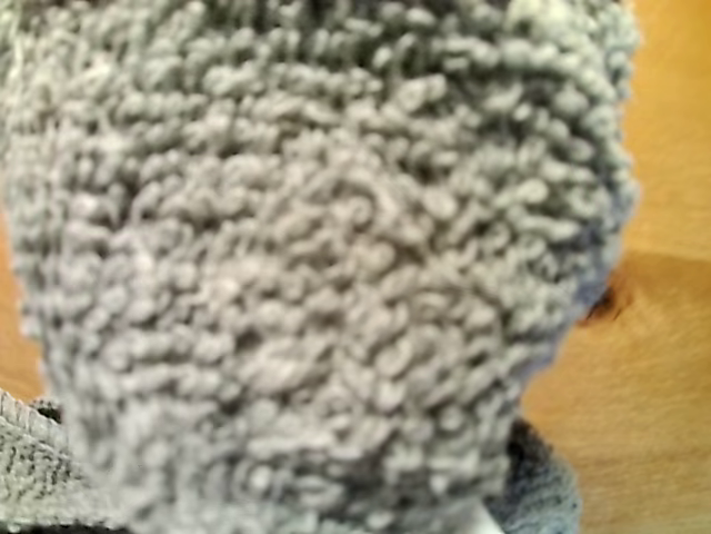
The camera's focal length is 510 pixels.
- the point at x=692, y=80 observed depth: 16.1 cm
